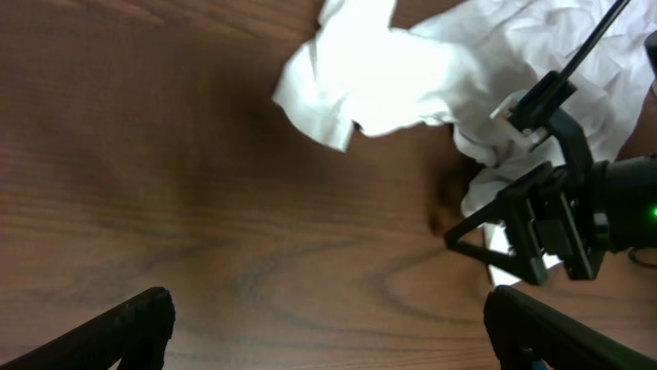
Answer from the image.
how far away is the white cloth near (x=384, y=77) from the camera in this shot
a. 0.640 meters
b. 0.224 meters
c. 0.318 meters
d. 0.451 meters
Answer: c
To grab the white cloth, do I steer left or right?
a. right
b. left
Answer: a
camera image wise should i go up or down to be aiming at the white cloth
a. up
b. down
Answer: a
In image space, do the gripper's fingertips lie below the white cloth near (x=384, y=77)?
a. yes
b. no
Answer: a
